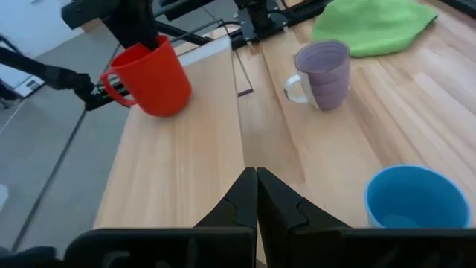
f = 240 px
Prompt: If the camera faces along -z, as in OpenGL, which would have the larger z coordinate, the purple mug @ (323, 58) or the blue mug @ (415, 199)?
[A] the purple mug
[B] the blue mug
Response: [B]

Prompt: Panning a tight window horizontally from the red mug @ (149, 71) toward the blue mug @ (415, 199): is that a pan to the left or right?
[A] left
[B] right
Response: [B]

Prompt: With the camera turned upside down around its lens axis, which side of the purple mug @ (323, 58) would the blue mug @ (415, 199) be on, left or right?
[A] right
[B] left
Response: [B]

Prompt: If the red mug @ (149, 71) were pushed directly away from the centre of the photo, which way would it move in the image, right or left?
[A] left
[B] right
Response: [A]

